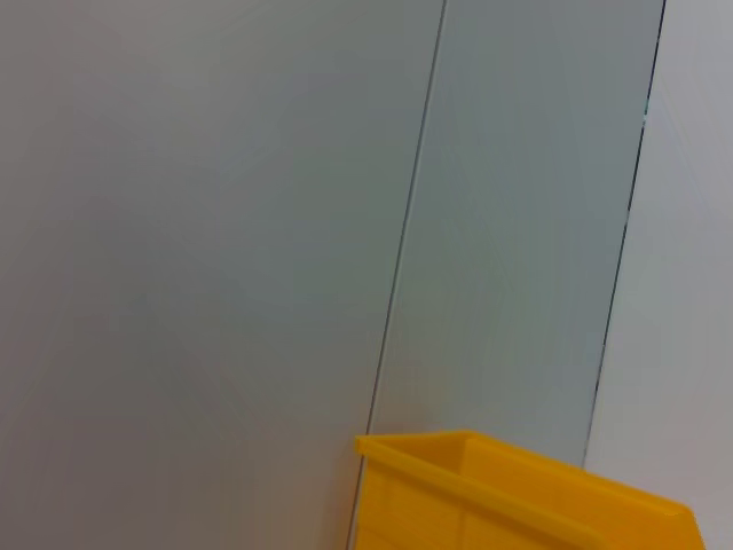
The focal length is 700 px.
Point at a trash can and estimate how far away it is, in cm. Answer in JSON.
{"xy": [451, 489], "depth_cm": 43.4}
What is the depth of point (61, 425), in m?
0.36
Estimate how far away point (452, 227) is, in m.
0.58
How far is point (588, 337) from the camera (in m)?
0.79
